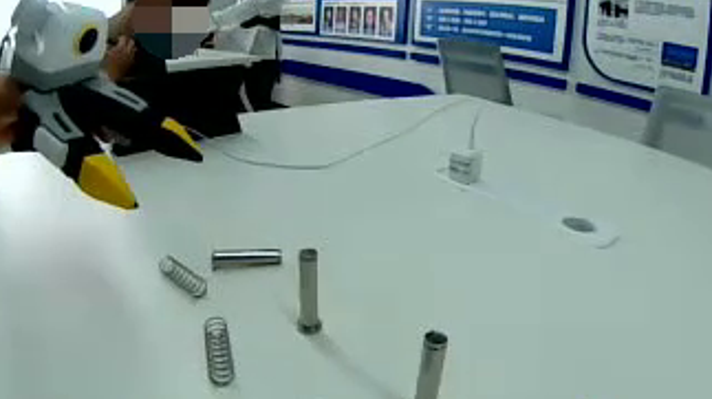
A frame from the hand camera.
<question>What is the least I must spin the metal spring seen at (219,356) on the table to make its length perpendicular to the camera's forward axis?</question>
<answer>71°</answer>
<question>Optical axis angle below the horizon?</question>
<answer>22°</answer>
